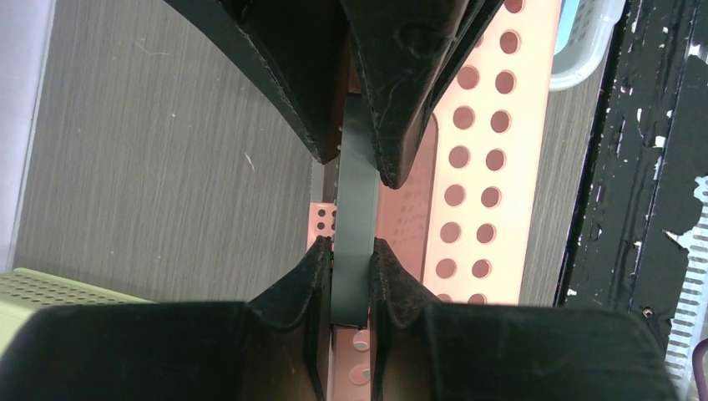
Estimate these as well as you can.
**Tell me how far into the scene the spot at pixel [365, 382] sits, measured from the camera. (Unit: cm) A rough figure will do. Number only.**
14

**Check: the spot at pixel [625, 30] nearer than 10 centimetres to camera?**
no

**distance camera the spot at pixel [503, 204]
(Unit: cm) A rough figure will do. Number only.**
14

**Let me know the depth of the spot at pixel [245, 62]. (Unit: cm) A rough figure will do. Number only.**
9

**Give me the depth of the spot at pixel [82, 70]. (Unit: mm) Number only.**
488

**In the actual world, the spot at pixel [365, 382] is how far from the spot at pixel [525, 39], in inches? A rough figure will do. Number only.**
6

